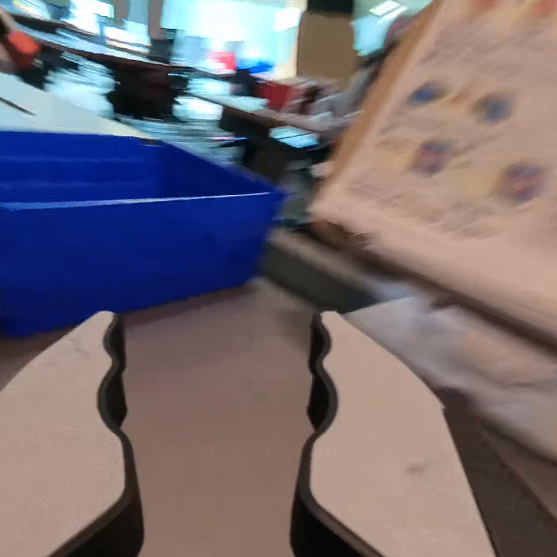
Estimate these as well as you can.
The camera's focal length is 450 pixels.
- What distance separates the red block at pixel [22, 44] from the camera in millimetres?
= 226
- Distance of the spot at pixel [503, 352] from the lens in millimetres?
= 478
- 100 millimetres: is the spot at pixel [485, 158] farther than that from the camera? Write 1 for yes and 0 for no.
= 1
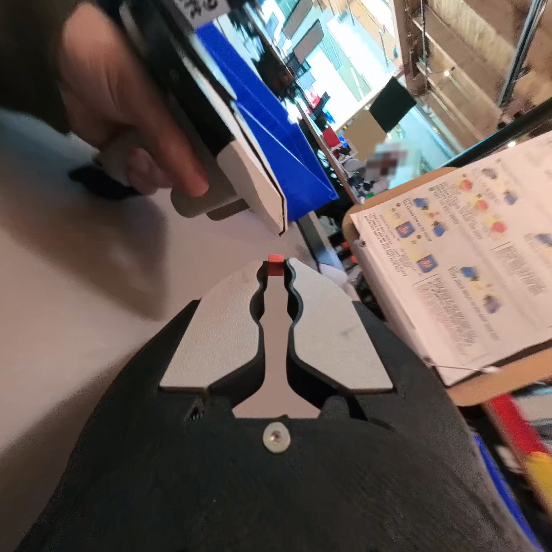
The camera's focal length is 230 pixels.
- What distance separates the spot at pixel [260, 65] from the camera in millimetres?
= 2737
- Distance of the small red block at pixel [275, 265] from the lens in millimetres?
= 136
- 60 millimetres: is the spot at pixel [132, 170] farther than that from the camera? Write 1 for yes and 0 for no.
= 1
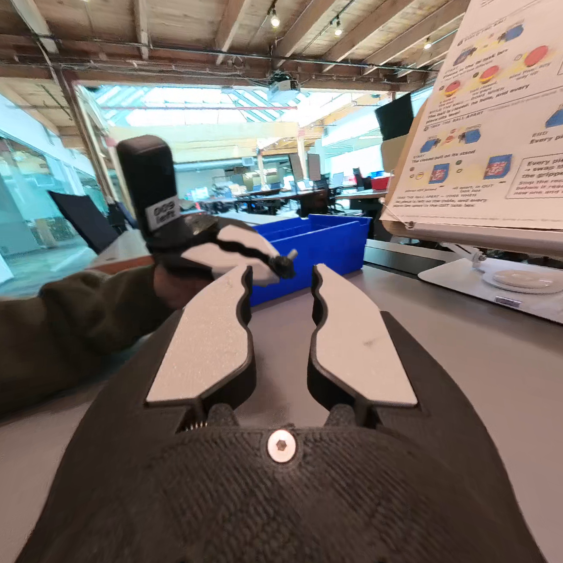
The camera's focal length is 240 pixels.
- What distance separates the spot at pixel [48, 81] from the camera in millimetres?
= 3609
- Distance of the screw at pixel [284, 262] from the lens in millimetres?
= 179
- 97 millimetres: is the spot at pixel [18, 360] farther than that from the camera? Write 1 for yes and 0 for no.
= 1
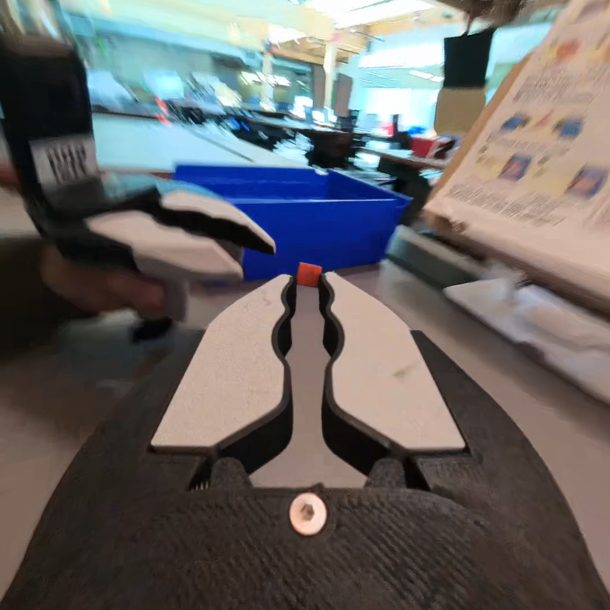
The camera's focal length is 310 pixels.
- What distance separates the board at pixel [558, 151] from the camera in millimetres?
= 295
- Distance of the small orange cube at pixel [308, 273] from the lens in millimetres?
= 139
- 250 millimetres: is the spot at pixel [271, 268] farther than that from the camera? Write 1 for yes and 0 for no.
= 1
